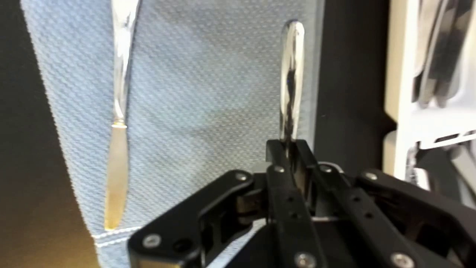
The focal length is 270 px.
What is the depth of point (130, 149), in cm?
23.1
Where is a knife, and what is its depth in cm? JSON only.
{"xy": [116, 192], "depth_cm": 24.1}
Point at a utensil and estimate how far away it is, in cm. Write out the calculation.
Location: (293, 30)
Opposite edges: (280, 91), (301, 92)
Size in pixels = √((301 − 280)² + (92 − 91)²) = 21 px
Real size ≈ 1.3 cm
Distance = focal length × real size / size in pixels = 270 × 1.3 / 21 = 16.7 cm
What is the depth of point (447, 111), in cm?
24.2
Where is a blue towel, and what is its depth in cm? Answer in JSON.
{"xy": [203, 108], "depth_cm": 22.7}
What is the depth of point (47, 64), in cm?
20.1
